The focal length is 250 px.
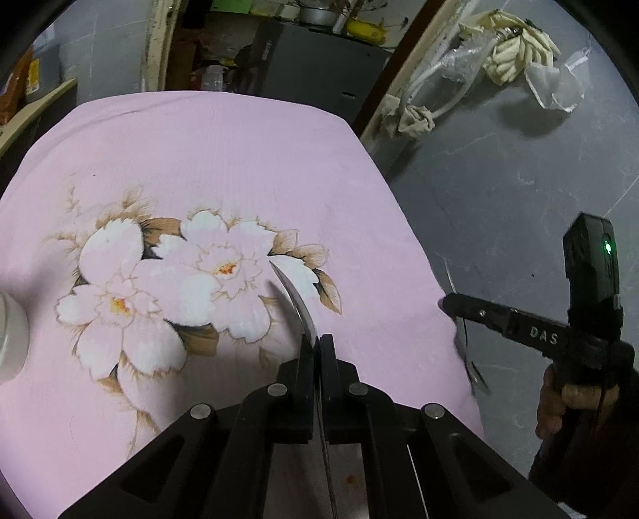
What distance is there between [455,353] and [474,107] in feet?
2.32

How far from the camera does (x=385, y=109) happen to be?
0.58 metres

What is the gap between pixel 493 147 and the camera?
17.88 inches

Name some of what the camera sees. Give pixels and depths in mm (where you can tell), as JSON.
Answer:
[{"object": "steel spoon", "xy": [296, 296], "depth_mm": 140}, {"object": "flowered pink cloth", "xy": [200, 172], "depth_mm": 173}, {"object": "white cup", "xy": [10, 339]}]

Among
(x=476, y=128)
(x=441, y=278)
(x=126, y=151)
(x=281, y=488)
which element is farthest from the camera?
(x=441, y=278)

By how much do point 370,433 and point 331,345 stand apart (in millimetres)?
54

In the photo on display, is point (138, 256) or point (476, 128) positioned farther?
point (476, 128)

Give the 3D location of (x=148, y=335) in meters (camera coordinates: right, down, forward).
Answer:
(-0.088, 0.030, 0.105)

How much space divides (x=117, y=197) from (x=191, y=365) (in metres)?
0.14

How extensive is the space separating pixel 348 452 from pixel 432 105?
0.83m

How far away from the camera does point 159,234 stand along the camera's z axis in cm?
13.3

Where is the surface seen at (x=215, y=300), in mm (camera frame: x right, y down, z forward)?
(-56, 12, 130)

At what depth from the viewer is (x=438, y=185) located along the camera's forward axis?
0.66 metres

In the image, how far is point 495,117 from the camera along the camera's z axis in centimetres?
41.8

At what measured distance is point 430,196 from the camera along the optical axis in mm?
691

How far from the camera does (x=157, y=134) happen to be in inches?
6.88

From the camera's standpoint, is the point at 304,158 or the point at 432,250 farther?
the point at 432,250

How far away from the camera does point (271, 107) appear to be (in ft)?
0.90
